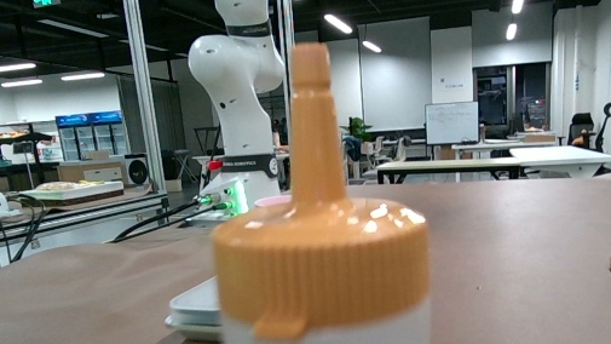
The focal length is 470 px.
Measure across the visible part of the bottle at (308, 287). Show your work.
True span: about 4.7 cm
Endpoints: (219, 290), (429, 283)
Span in pixels = sqrt((429 - 219)^2 + (290 - 283)^2) = 210 px
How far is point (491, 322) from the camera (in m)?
0.443
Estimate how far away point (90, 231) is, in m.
1.639
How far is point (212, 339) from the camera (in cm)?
42.3
